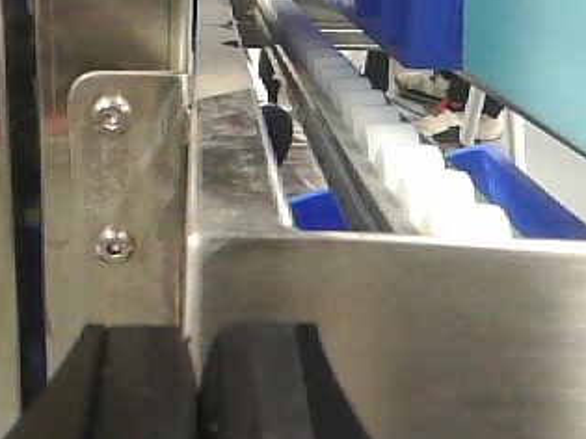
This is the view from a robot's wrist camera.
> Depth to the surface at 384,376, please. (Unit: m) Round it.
0.21 meters
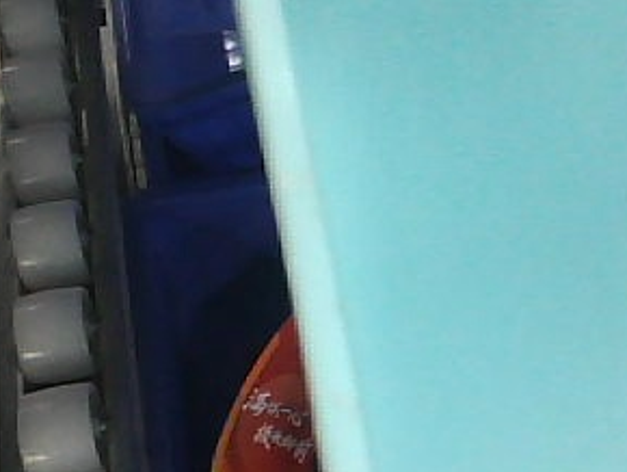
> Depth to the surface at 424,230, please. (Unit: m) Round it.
0.22 meters
